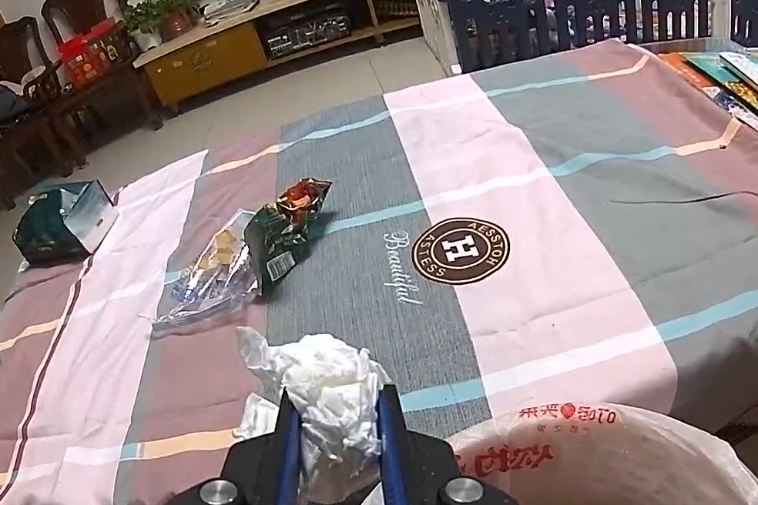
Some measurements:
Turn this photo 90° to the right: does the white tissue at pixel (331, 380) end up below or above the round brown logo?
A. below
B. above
B

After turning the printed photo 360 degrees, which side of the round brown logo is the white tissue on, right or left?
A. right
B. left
B

